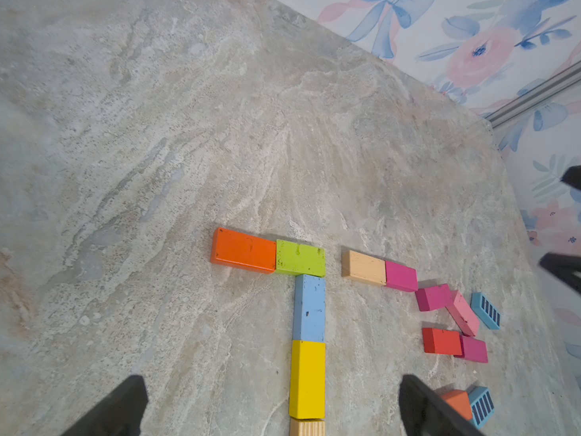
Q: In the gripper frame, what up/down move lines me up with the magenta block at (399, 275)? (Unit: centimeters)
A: Down 10.9 centimeters
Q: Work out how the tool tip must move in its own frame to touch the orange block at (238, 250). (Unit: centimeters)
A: Left 3.2 centimeters, then down 3.5 centimeters, then forward 14.9 centimeters
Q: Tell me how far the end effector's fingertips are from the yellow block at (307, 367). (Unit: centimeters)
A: 16.6 centimeters
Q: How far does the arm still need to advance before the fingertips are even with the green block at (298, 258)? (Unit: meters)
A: 0.171 meters
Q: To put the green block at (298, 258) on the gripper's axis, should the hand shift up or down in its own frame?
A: Down
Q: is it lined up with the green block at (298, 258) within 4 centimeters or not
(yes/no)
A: No
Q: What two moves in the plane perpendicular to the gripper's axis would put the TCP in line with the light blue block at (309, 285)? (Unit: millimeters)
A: Right 37 millimeters, then down 77 millimeters
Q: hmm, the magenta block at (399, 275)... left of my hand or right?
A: Right
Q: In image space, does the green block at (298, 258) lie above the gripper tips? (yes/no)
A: Yes
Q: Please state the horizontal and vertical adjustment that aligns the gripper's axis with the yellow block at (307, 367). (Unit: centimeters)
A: Right 3.1 centimeters, then down 12.5 centimeters
